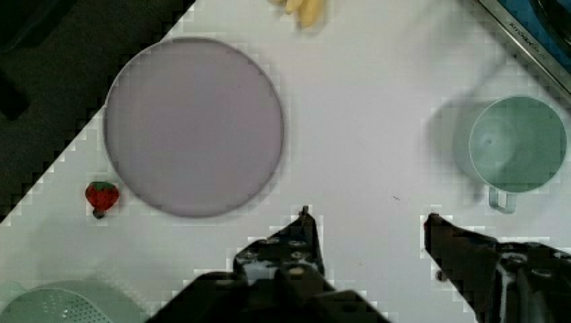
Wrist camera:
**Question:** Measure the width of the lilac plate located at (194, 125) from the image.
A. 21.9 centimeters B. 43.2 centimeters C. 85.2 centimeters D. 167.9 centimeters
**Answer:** A.

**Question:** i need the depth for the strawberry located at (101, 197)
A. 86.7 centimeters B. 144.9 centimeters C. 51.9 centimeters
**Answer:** C.

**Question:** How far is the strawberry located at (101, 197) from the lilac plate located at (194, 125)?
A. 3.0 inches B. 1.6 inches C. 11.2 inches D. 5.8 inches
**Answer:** D.

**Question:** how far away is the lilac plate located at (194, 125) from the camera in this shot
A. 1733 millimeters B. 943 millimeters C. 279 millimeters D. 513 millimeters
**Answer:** D.

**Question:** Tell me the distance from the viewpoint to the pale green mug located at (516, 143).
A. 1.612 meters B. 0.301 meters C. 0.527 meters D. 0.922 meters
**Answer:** C.

